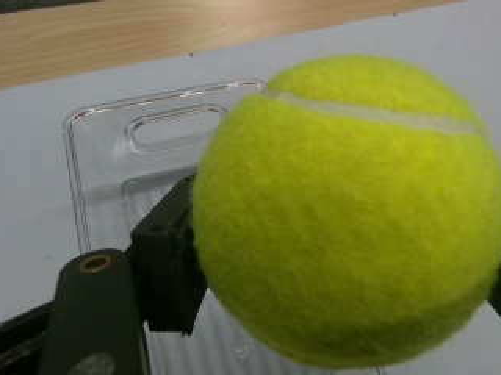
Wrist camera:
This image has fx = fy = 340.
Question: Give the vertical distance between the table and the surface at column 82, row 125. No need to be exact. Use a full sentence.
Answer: The surface at column 82, row 125 is 7 cm above the table.

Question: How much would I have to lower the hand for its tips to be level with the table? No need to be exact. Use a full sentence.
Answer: To bring its tips level with the table, the hand must descend 12 cm.

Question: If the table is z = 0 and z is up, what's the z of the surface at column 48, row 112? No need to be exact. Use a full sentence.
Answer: The surface at column 48, row 112 is 0 cm above the table.

